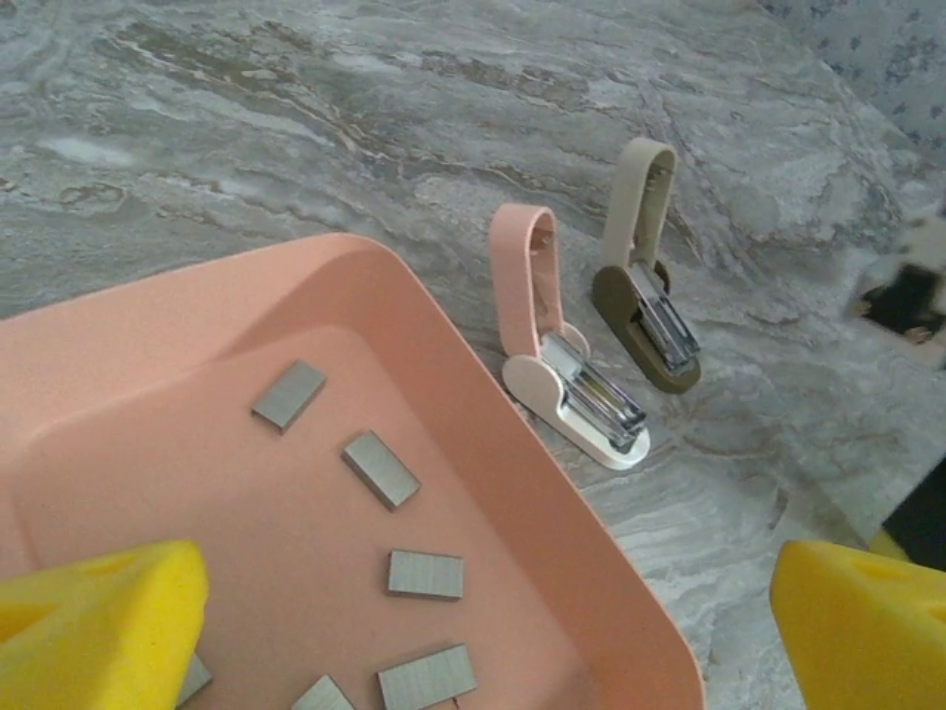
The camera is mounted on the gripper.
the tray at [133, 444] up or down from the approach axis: Down.
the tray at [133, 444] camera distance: 0.18 metres.
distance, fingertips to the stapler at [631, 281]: 0.19 metres.
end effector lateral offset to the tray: Left by 0.11 metres.
